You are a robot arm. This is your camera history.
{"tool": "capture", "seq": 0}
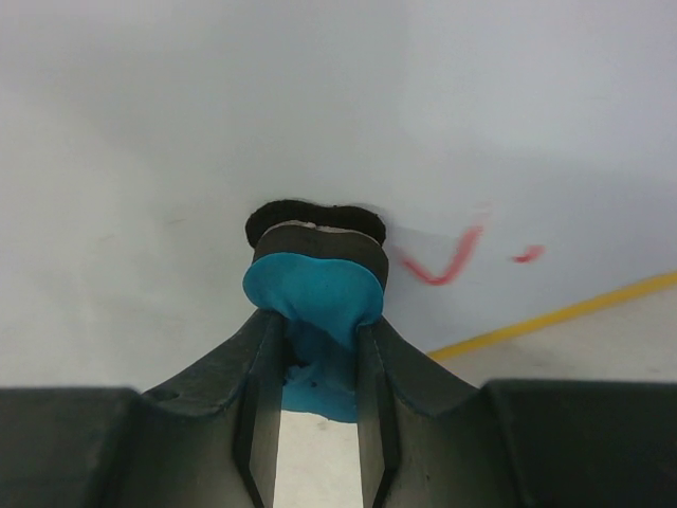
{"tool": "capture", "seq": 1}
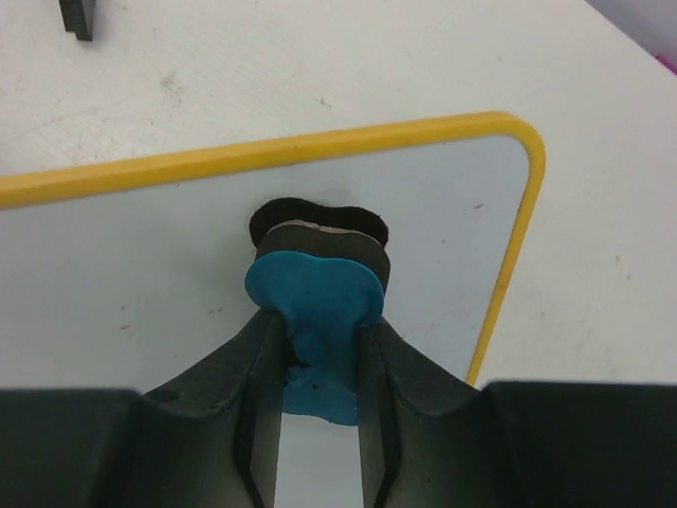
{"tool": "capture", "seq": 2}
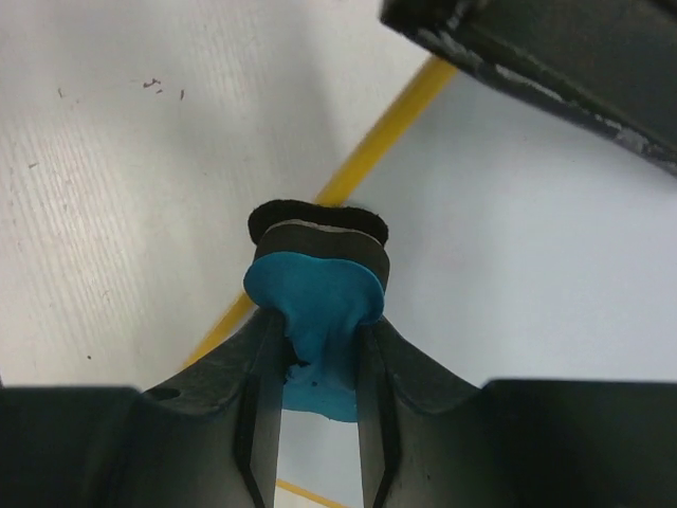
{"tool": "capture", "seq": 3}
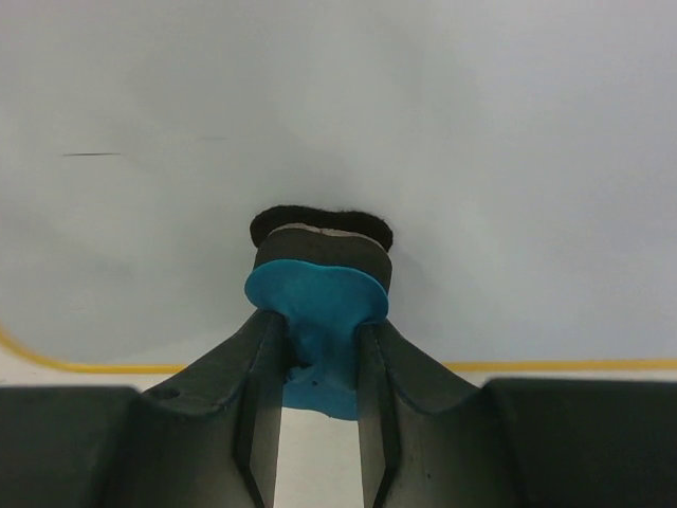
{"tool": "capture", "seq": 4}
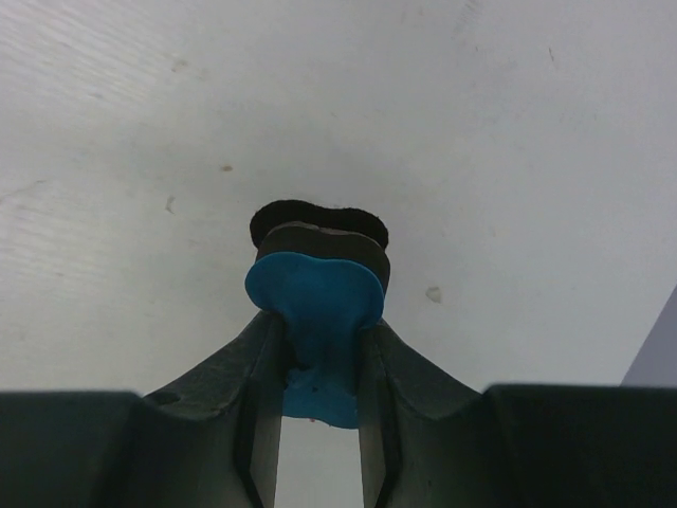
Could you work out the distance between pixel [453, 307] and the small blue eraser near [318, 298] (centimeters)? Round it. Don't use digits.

Sixteen centimetres.

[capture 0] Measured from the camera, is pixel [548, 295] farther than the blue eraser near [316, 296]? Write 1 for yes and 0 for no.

1

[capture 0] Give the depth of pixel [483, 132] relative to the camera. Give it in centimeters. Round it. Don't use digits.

Seventeen centimetres.

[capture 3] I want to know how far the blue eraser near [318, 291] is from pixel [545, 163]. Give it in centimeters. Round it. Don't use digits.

Thirteen centimetres.

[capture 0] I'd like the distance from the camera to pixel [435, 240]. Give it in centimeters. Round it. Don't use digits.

Eighteen centimetres.

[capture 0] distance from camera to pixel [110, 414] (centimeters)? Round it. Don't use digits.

Three centimetres.

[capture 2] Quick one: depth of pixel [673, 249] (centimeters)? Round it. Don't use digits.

Thirty-three centimetres.

